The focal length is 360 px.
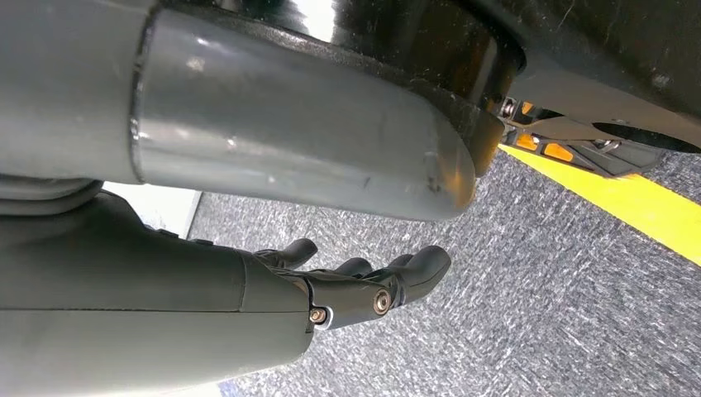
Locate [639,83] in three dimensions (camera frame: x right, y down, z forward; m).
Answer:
(0.070, -0.029, 0.085)

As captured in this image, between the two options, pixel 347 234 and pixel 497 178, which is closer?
pixel 497 178

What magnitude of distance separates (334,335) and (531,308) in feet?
1.265

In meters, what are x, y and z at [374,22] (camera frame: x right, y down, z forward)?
(0.004, -0.031, 0.062)

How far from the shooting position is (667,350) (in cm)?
37.4

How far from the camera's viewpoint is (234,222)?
0.993 metres

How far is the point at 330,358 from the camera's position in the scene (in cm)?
72.0

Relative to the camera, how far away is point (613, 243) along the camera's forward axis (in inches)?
15.88

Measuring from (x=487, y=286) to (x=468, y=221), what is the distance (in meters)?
0.097

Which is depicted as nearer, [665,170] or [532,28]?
[532,28]

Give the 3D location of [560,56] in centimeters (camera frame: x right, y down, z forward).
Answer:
(4.5, -3.1, 7.5)

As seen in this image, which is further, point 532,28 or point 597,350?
point 597,350

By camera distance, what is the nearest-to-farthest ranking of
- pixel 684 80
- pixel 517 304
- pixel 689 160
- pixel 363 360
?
1. pixel 684 80
2. pixel 689 160
3. pixel 517 304
4. pixel 363 360

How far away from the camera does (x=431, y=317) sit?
0.568 m

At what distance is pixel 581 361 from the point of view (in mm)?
427

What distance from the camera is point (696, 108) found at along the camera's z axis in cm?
9.9

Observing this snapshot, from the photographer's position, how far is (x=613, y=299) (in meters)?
0.404

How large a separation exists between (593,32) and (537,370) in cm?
50.3

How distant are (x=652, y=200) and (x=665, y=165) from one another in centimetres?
3.9

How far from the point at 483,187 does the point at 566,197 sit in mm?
107

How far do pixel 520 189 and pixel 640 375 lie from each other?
0.243 m

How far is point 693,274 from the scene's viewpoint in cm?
35.9

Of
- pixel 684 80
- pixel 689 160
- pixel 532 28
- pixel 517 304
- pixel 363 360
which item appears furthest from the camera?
pixel 363 360
